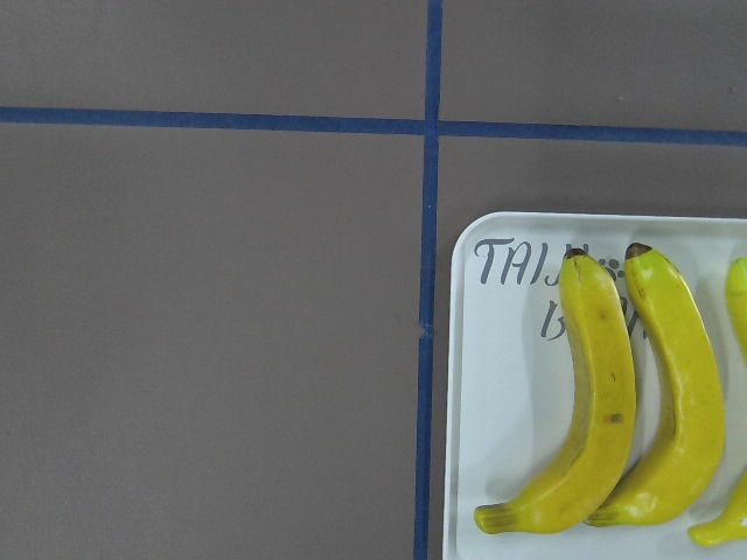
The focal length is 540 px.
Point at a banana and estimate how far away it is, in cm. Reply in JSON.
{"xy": [585, 471], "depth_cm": 34.7}
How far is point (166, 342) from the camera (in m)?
0.36
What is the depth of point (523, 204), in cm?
36.9
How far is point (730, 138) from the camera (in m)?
0.37
